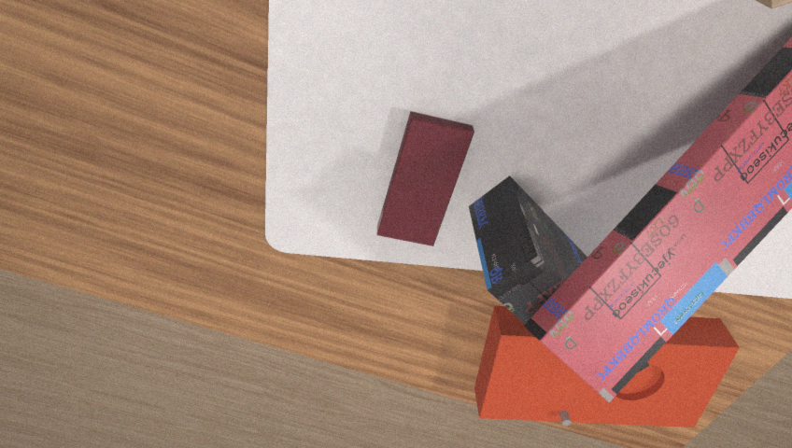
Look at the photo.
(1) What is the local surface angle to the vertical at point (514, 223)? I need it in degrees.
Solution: 0
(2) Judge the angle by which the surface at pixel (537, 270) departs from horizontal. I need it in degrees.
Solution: 0
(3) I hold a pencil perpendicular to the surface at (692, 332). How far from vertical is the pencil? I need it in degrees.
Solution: 90
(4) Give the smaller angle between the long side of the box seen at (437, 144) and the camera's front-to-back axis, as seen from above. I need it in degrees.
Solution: 16
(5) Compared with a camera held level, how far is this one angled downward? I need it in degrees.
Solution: 56
